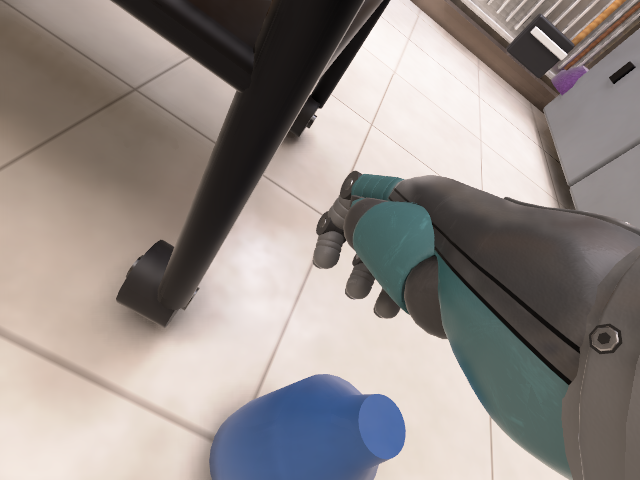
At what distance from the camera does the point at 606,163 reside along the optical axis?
1.228 metres

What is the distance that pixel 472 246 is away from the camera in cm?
7.5

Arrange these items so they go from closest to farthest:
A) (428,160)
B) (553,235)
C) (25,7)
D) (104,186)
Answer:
(553,235)
(104,186)
(25,7)
(428,160)

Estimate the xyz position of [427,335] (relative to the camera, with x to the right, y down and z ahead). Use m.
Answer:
(0.202, 0.180, 0.667)

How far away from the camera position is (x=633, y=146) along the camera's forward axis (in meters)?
1.168

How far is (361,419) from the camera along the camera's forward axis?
0.237m

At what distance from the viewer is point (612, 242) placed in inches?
2.40

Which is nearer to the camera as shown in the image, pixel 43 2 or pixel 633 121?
pixel 43 2

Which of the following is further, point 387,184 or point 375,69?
point 375,69

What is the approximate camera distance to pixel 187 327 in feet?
1.503

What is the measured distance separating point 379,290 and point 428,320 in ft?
1.935

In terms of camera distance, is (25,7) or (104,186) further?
(25,7)

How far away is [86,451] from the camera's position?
0.349 meters

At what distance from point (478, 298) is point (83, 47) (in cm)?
78.3

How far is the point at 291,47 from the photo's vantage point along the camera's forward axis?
0.517 ft

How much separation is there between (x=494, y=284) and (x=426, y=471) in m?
0.576

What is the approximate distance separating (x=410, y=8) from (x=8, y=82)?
1892 mm

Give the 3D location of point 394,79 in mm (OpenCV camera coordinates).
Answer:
(260, -560, 1237)

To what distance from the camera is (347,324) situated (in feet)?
1.927

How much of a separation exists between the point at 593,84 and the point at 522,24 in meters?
0.495

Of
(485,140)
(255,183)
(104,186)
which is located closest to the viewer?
(255,183)

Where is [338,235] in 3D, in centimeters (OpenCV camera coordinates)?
(1.0, -0.2, 18.7)

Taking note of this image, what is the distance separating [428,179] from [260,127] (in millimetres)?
106
